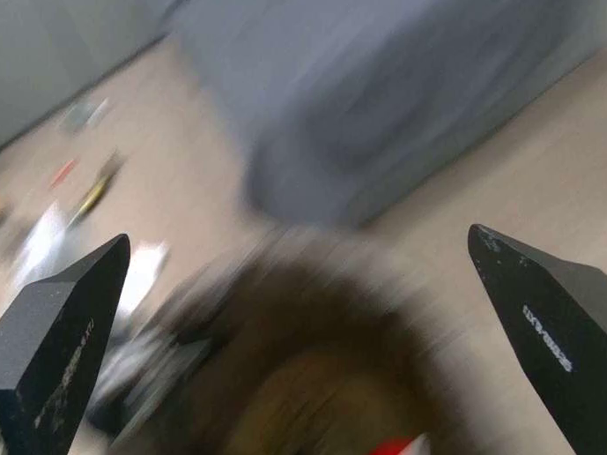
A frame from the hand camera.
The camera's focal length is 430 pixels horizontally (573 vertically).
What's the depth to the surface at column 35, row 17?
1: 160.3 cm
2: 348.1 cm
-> 1
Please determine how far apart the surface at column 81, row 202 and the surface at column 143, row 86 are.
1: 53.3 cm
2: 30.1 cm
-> 1
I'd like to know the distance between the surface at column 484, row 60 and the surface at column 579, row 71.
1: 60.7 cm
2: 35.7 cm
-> 2
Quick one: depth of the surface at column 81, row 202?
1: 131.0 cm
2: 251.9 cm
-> 1
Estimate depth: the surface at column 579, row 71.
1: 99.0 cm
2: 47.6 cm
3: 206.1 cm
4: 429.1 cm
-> 1
